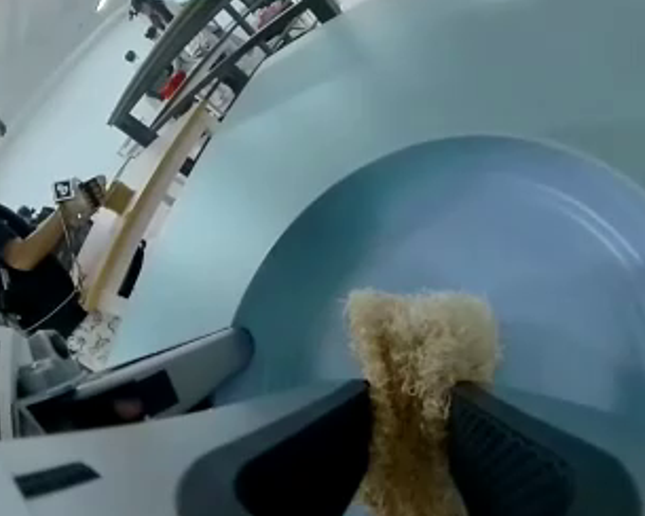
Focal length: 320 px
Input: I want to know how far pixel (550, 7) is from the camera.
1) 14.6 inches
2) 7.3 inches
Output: 2
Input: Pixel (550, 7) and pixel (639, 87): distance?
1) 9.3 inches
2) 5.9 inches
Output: 2
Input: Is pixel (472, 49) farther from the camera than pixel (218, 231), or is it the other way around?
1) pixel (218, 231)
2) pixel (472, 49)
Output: 1
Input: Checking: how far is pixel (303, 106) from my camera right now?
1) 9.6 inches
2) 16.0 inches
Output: 2
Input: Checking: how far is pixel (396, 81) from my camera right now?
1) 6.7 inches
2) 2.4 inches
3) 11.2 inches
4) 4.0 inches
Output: 3
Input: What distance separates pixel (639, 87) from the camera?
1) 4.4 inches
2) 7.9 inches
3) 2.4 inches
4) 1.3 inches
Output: 1
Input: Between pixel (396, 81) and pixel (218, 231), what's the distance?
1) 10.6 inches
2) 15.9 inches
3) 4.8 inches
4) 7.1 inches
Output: 1
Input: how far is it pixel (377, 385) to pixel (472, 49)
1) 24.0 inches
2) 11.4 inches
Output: 2
